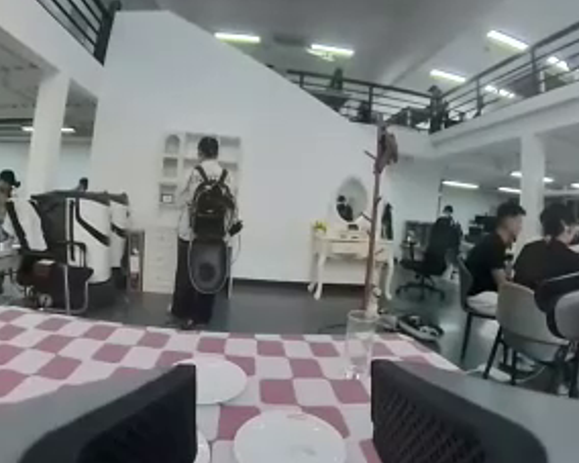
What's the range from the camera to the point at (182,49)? about 143.1 inches
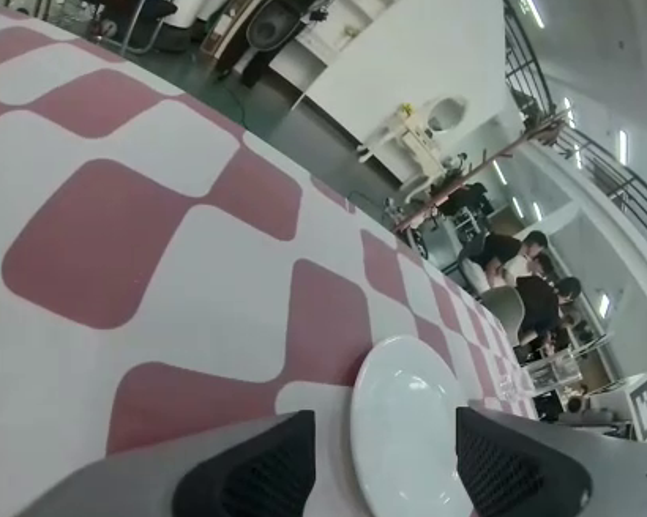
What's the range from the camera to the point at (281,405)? about 4.0 inches
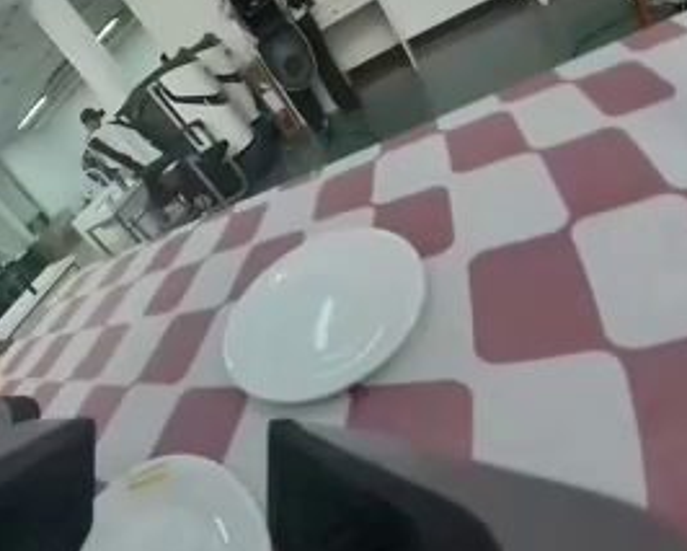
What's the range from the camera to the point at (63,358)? about 16.4 inches
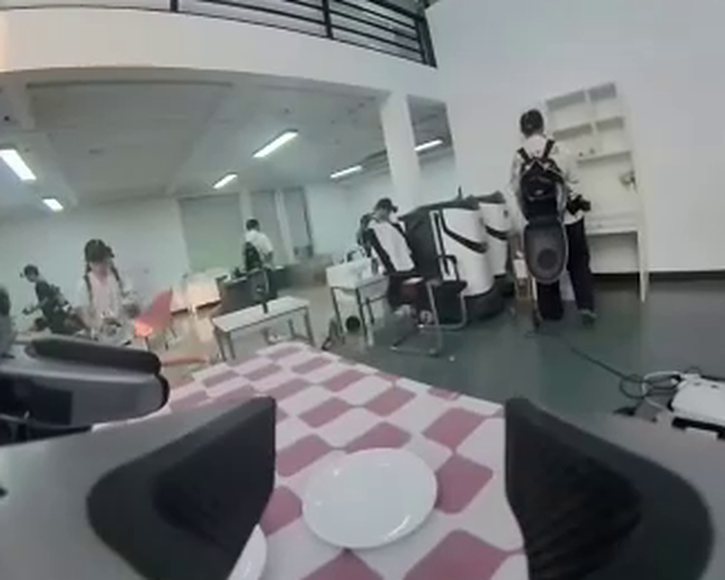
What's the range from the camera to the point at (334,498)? about 15.0 inches
